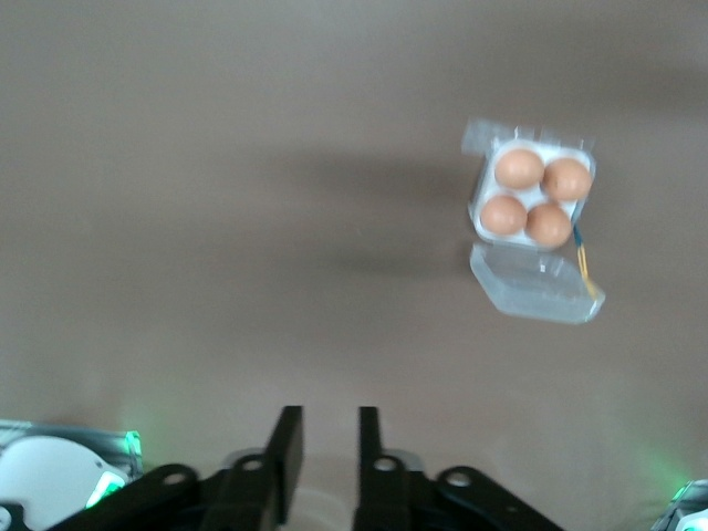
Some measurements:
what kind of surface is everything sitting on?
A plain, smooth, greyish-brown surface with soft shadows on it.

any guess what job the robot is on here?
Probably something with the egg carton, like closing it or taking an egg out, but the gripper isn't touching anything yet.

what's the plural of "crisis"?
It's "crises".

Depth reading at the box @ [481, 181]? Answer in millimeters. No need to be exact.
~437 mm

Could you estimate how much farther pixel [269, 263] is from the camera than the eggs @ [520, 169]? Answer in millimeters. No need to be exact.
~91 mm

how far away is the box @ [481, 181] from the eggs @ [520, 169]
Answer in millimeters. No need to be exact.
~52 mm

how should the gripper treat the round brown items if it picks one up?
Close slowly with very light force, since they're eggs and the shells crack easily.

